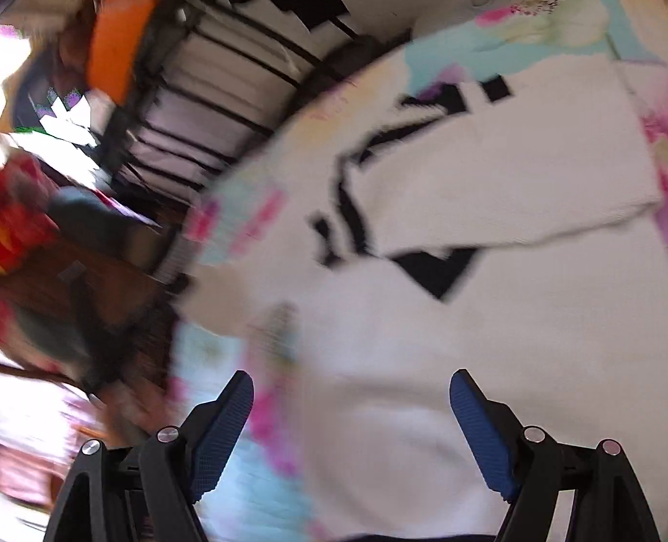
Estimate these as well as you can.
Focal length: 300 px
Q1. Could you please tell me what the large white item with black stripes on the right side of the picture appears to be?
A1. A white garment, likely a shirt

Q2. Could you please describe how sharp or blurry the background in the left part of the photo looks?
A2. Quite blurry

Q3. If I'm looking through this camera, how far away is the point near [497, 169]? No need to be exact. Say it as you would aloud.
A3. two hundred eight millimetres

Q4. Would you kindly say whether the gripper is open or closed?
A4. It is open

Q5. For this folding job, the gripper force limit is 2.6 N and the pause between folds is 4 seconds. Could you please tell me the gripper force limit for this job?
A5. The gripper force limit is 2.6 N.

